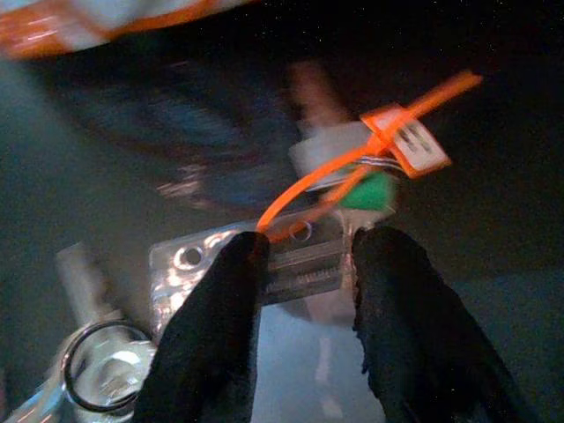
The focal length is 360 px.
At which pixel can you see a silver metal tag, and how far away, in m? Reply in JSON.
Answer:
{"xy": [304, 271], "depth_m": 0.108}

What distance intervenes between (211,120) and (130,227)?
4.7cm

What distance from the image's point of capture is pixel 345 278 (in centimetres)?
11.7

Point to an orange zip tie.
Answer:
[352, 164]

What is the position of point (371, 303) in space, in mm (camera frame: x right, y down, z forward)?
(19, 20, 75)

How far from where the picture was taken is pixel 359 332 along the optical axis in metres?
0.095

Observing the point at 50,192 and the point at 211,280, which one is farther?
the point at 50,192

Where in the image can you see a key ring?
(107, 365)

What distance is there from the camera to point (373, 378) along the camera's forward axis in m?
0.072

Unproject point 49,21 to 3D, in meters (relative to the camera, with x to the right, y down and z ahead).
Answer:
(-0.071, -0.057, 0.110)

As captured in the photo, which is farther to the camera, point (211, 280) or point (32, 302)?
point (32, 302)

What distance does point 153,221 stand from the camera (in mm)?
117

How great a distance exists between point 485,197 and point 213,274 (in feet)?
0.295

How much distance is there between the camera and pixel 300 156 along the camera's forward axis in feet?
0.387

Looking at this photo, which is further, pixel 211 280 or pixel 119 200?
pixel 119 200

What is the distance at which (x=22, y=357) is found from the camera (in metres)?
0.104

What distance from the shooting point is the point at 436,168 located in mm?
114

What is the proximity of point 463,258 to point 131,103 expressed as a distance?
128 mm

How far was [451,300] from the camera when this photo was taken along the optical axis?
0.070 meters

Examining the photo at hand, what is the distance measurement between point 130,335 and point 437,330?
0.085 metres
